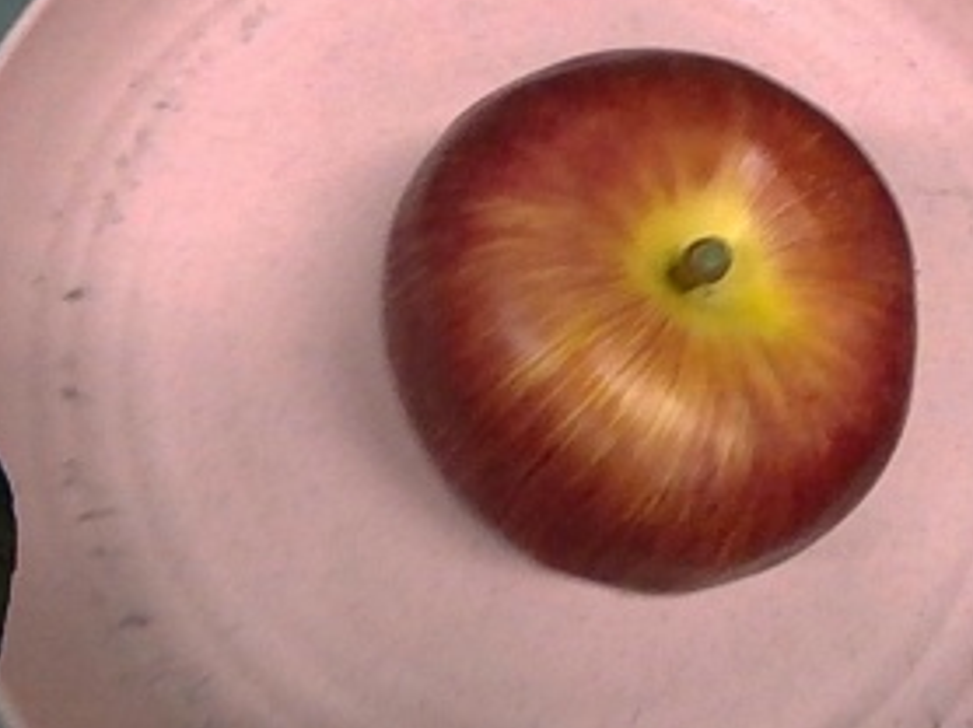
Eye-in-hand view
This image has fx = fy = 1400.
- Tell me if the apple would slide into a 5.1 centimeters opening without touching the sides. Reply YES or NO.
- NO
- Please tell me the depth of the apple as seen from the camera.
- 18.5 centimeters
